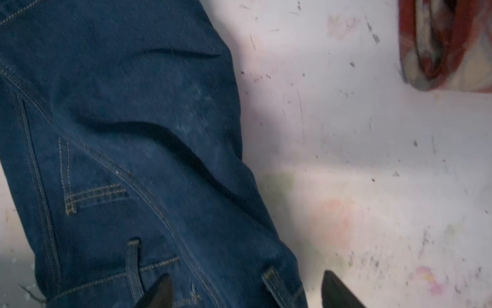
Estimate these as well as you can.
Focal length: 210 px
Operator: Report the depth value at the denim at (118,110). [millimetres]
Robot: It's roughly 187 millimetres from the lens.
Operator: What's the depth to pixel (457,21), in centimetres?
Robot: About 17.2 centimetres from the camera.
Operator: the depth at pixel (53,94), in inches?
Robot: About 7.9 inches from the camera.
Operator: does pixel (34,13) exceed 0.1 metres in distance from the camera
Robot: Yes.
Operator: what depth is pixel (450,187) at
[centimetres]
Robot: Maybe 19.8 centimetres.
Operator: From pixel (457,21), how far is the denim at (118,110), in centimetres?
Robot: Just about 28.3 centimetres.
